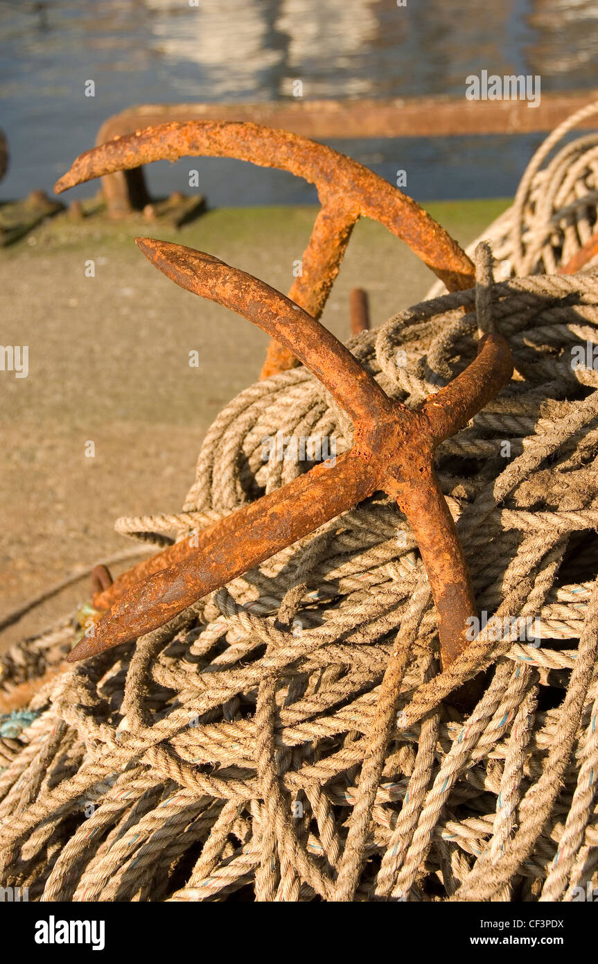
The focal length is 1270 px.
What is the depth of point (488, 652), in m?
1.11
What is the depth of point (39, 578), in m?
1.55
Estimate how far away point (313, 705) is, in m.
1.13
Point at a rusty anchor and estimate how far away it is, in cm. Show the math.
Location: (319, 489)
Edges: (72, 659), (496, 335)
Size in the image = sqrt((496 - 72)^2 + (659 - 335)^2) = 534 px
Real size ≈ 45.0 cm
Distance = focal length * real size / size in the image = 1270 * 45.0 / 534 = 107.0 cm
